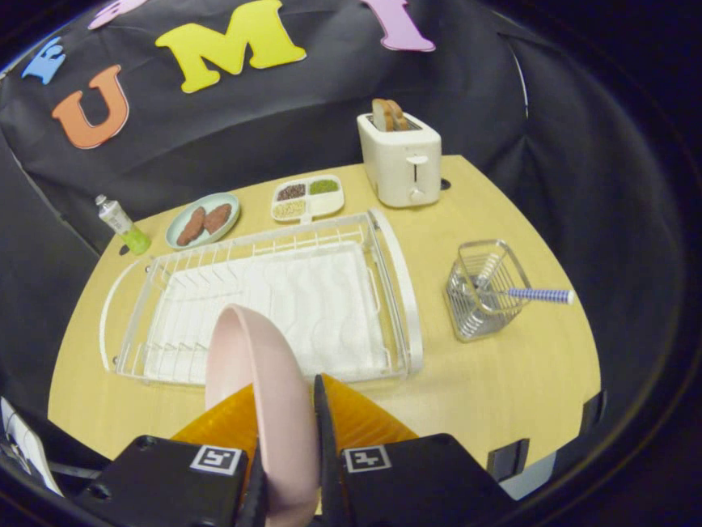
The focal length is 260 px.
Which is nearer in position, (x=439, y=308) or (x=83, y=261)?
(x=439, y=308)

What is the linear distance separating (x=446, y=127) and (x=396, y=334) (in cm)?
72.0

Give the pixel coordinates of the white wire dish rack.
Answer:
(264, 303)

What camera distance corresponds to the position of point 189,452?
4.9 centimetres

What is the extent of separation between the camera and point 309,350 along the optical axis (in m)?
0.316

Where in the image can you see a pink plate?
(264, 384)

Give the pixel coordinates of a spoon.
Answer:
(532,295)

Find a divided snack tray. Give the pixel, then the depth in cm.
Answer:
(306, 197), 56.0 cm

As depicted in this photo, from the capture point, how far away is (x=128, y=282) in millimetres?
463

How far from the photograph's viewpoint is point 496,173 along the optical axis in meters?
0.807

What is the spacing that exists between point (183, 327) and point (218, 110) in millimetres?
621

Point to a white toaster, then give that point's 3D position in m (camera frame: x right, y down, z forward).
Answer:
[401, 161], at (0.095, -0.200, 0.413)

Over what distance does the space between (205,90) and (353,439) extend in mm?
790

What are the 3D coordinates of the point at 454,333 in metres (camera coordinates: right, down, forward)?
(0.150, 0.107, 0.335)

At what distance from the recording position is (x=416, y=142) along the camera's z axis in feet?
1.275

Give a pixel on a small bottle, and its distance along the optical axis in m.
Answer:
[122,224], 0.444 m

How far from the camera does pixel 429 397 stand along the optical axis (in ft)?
0.904

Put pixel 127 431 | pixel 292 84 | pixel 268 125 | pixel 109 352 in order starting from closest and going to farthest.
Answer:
1. pixel 127 431
2. pixel 109 352
3. pixel 292 84
4. pixel 268 125

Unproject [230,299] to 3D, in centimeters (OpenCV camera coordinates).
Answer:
(-19.3, 6.5, 38.4)

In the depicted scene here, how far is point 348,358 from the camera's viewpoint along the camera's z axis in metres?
0.305

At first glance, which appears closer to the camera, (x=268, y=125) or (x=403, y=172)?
(x=403, y=172)

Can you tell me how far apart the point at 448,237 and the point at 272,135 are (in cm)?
53.6

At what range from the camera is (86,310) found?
1.332ft
